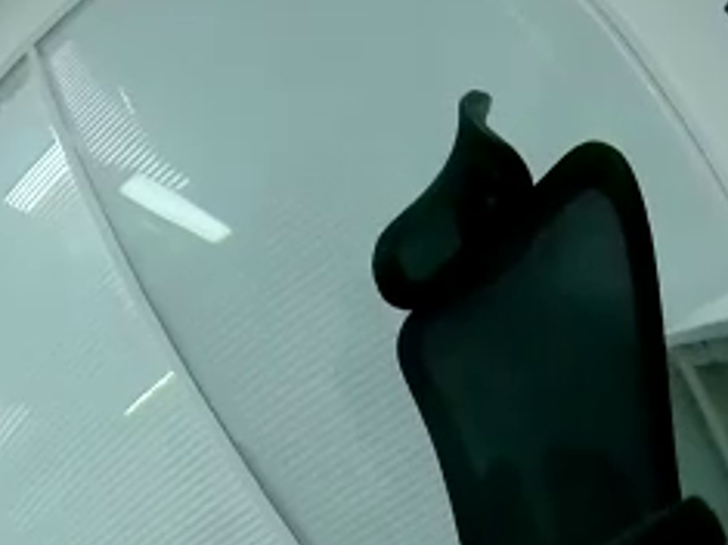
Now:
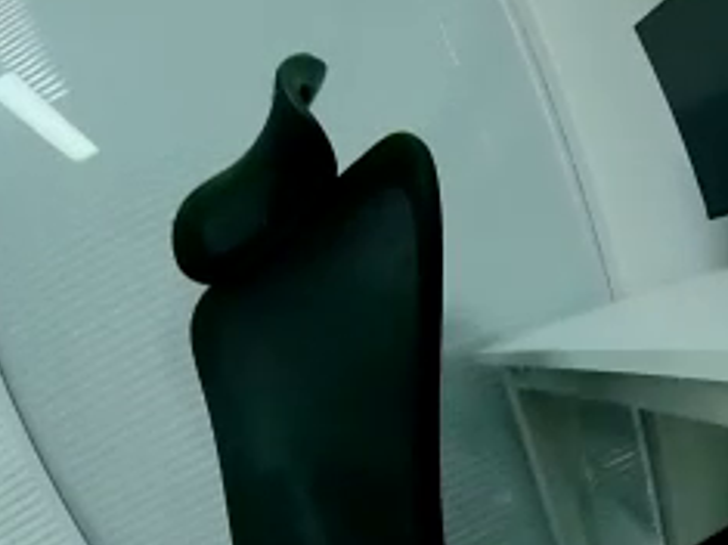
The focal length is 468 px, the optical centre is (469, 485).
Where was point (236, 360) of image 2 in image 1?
[448, 372]
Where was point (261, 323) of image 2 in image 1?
[470, 333]
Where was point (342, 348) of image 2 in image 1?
[558, 340]
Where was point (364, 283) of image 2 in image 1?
[573, 280]
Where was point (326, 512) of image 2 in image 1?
[555, 490]
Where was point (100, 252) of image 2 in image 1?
[294, 303]
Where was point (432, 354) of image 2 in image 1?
[655, 330]
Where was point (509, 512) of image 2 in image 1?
[698, 490]
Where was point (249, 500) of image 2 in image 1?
[469, 496]
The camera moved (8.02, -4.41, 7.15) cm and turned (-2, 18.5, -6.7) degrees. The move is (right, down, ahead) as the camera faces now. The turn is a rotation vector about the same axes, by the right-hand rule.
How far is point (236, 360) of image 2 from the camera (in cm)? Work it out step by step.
Match in image 1: (448, 372)
Lens distortion: too large to triangulate
Depth ≈ 60.6 cm
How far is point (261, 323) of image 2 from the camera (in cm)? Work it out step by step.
Match in image 1: (470, 333)
Lens distortion: too large to triangulate
Depth ≈ 55.3 cm
